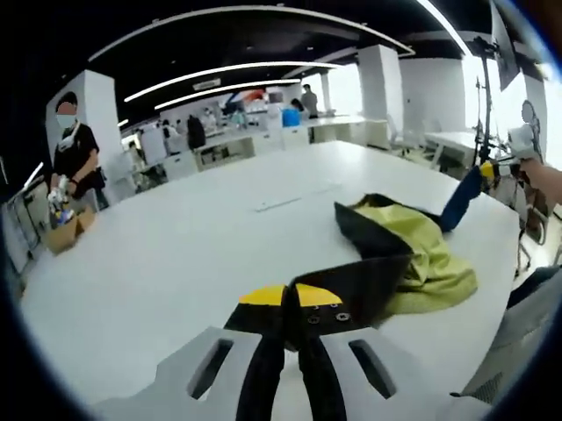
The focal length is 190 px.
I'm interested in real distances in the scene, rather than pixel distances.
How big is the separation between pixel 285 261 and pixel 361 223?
153 millimetres

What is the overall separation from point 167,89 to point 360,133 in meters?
5.364

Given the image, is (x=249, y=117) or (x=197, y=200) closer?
(x=197, y=200)

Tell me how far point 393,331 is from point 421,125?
5109 millimetres

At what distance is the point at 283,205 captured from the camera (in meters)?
0.499

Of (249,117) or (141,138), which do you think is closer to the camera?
(141,138)

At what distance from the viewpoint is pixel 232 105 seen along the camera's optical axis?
17.714 ft

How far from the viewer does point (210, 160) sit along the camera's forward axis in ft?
14.204

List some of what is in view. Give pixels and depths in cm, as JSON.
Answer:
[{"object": "table", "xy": [176, 254], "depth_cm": 35.9}]

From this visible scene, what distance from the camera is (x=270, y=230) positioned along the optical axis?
41.0 cm

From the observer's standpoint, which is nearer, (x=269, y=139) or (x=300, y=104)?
(x=269, y=139)

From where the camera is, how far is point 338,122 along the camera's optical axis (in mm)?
2796

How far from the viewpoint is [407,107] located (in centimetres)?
363.8

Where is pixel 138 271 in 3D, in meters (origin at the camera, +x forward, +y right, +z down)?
(0.308, -0.351, 0.154)

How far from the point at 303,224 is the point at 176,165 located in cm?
208.8

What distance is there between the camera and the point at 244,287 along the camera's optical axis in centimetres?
27.9

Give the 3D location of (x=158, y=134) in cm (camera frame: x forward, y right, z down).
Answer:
(171.6, -156.3, -85.3)

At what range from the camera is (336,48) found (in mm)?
3587
